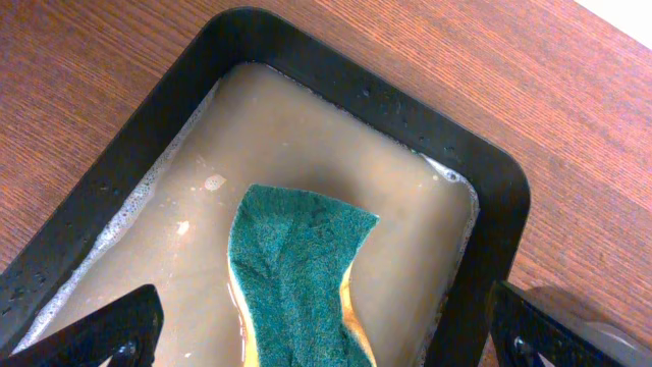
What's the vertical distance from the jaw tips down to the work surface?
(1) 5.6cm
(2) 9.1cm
2
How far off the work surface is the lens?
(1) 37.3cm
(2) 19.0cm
2
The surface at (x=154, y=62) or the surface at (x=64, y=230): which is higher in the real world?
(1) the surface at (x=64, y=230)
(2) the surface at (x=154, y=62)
1
